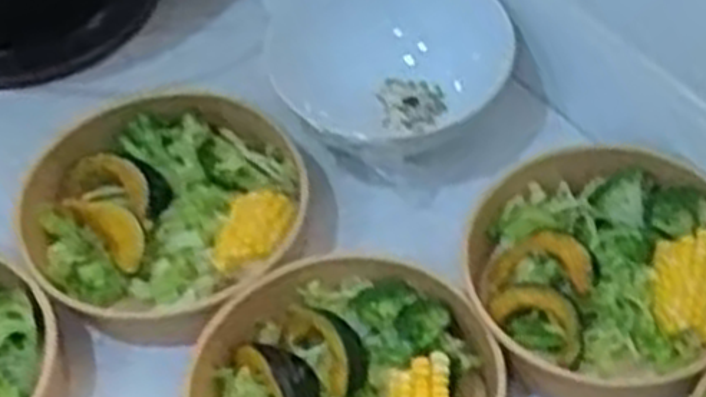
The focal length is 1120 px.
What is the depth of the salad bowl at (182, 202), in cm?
71.9
